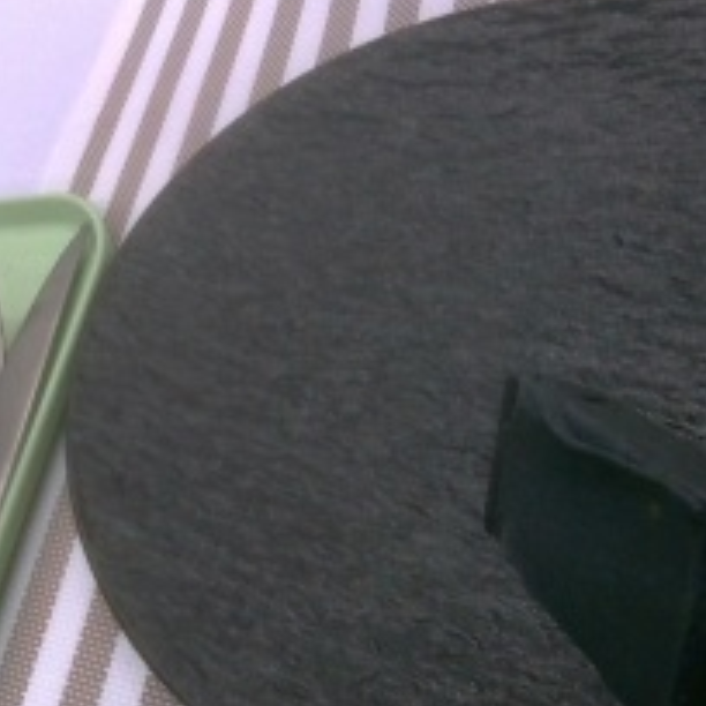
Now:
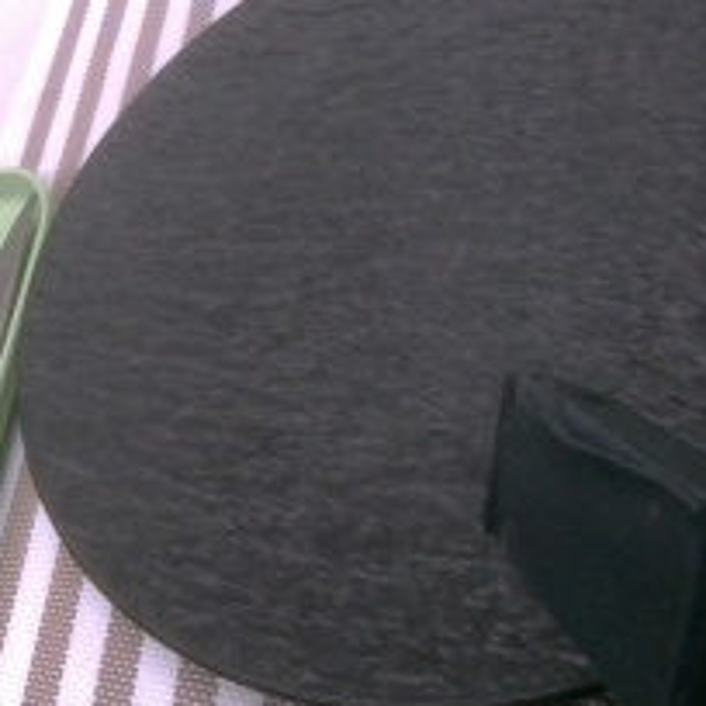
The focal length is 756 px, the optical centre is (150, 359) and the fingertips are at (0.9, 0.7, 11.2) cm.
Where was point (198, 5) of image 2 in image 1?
[269, 56]
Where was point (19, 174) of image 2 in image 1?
[72, 201]
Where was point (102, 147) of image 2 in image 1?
[169, 190]
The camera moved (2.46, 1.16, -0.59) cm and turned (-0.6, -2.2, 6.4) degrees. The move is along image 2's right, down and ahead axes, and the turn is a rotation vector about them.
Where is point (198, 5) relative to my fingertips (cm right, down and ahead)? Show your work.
Same point in image 1: (269, 56)
Lens distortion: small
Corrected for the turn = (269, 56) rotated by (0.6, 2.2, -6.4) degrees = (264, 32)
Shift in x = 264 - 198 = 66 px
Pixels from centre = 264 - 150 = 114 px
Depth = (focal length × move right - pixels from centre × move ahead) / shift = (756 × 2.46 - 114 × (-0.59)) / 66 = (1859.76 - (-67.26)) / 66 = 1927.02 / 66 = 29.2 cm
Right of the camera = (x - centre x) × depth / focal length = (198 - 150) × 29.2 / 756 = 1.9 cm
Down from the camera = (y - centre y) × depth / focal length = (5 - 359) × 29.2 / 756 = -13.7 cm
From the fingertips = (right, down, depth) - fingertips = (1.9, -13.7, 29.2) - (0.9, 0.7, 11.2) = (1.0, -14.4, 18.0) cm
Is that point where the fingertips would close? no
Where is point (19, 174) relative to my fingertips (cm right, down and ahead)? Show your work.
Same point in image 1: (72, 201)
Lens distortion: small
Corrected for the turn = (72, 201) rotated by (0.6, 2.2, -6.4) degrees = (84, 201)
Shift in x = 84 - 19 = 65 px
Pixels from centre = 84 - 150 = -66 px
Depth = (focal length × move right - pixels from centre × move ahead) / shift = (756 × 2.46 - (-66) × (-0.59)) / 65 = (1859.76 - 38.94) / 65 = 1820.82 / 65 = 28.0 cm
Right of the camera = (x - centre x) × depth / focal length = (19 - 150) × 28.0 / 756 = -4.9 cm
Down from the camera = (y - centre y) × depth / focal length = (174 - 359) × 28.0 / 756 = -6.9 cm
From the fingertips = (right, down, depth) - fingertips = (-4.9, -6.9, 28.0) - (0.9, 0.7, 11.2) = (-5.8, -7.6, 16.8) cm
Is that point where the fingertips would close? no
